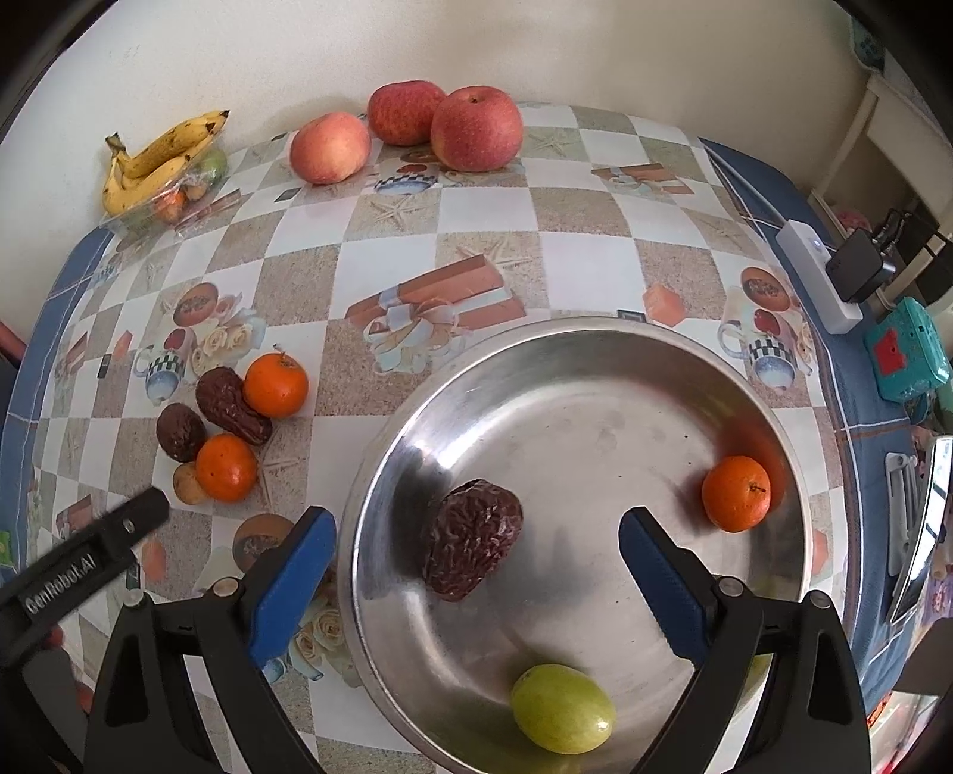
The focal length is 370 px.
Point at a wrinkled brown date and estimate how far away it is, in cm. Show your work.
Pixel: (473, 539)
Edges: (432, 523), (504, 559)
Span in the image = sqrt((504 - 432)^2 + (559 - 523)^2) = 80 px
Physical span: about 3.1 cm
Depth = focal length * physical span / span in the image = 370 * 3.1 / 80 = 14.3 cm
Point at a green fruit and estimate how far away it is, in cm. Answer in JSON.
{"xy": [563, 709], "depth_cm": 10.0}
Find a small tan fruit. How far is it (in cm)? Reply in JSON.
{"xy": [188, 483], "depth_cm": 14.7}
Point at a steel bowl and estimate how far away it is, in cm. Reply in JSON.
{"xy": [566, 336], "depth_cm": 15.8}
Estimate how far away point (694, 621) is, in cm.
6.1
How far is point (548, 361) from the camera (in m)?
0.17
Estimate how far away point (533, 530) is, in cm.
15.9
